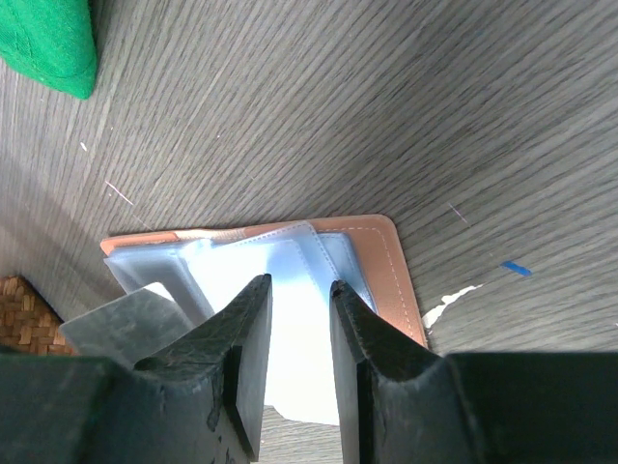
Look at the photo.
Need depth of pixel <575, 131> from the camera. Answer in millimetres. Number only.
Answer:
92
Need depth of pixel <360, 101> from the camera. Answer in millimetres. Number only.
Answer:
112
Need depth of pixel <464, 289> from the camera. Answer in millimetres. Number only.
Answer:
128
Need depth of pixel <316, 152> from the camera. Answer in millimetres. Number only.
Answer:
128
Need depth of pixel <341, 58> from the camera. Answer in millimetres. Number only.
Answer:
108
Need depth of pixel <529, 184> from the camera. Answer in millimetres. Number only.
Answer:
103
